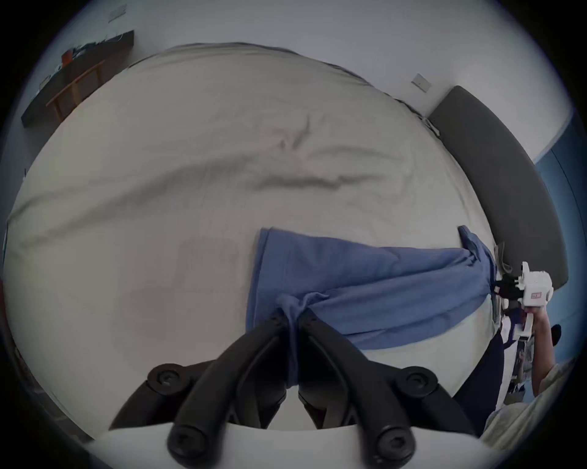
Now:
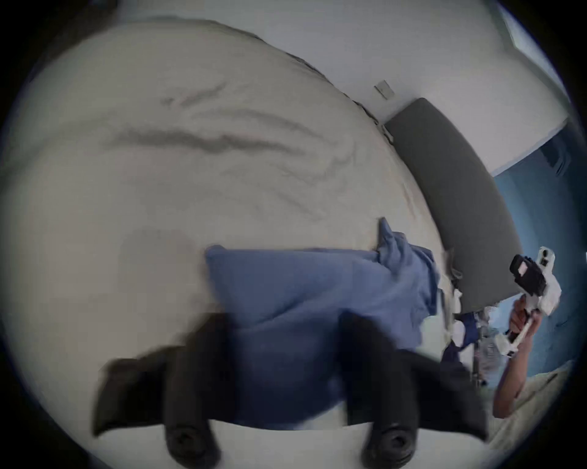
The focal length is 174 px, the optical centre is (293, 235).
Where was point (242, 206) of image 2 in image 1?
[364, 228]
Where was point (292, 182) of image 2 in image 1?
[385, 205]
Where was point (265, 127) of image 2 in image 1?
[356, 160]
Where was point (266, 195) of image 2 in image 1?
[374, 218]
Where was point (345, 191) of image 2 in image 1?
[416, 204]
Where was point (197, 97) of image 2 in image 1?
[300, 137]
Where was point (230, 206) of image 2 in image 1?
[358, 229]
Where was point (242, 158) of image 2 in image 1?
[353, 191]
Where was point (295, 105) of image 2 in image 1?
[363, 128]
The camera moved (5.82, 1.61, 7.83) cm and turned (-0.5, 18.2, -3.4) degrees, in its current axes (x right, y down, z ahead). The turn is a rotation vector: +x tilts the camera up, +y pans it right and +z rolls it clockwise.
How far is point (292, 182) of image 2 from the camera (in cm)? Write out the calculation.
Match in image 1: (385, 205)
Lens distortion: too large to triangulate
Estimated depth ≈ 17.5 cm
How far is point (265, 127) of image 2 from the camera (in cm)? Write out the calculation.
Match in image 1: (356, 160)
Lens distortion: too large to triangulate
Estimated depth ≈ 18.6 cm
